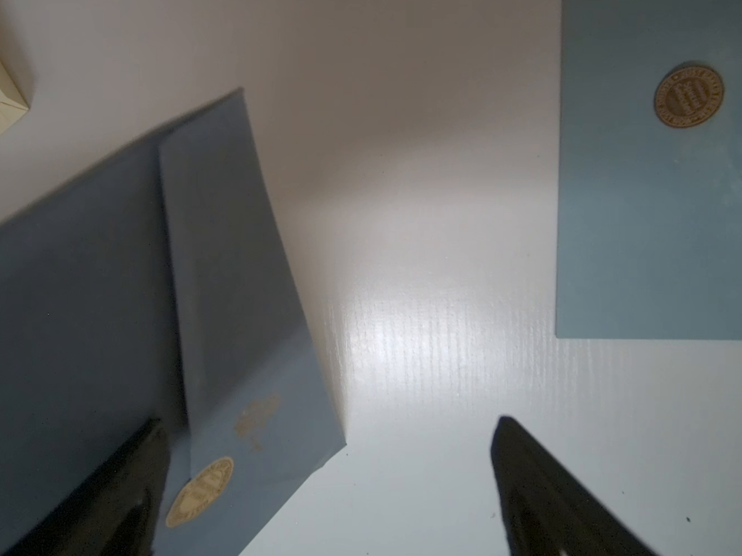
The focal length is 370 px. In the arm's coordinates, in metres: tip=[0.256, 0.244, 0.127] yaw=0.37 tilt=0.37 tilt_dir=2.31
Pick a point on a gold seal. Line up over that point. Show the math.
Gold seal: at (689, 96)
Where the gripper would land: (356, 298)
Offset right in the picture ≈ 0.157 m
Offset up in the picture ≈ 0.102 m
Picture right, in the arm's axes = (cos(yaw), sin(yaw)) = (cos(0.37), sin(0.37)) = (0.932, 0.362)
Picture up, in the arm's axes = (-sin(yaw), cos(yaw)) = (-0.362, 0.932)
Move = offset right × picture right + offset up × picture up = 0.157 × (0.932, 0.362) + 0.102 × (-0.362, 0.932) = (0.109, 0.152) m
New position = tip + move = (0.256, 0.244) + (0.109, 0.152) = (0.365, 0.396) m
Length of the move = √(0.109² + 0.152²) = 0.187 m
Lined up already (within 0.02 m)? 0.187 ≥ 0.02, so no
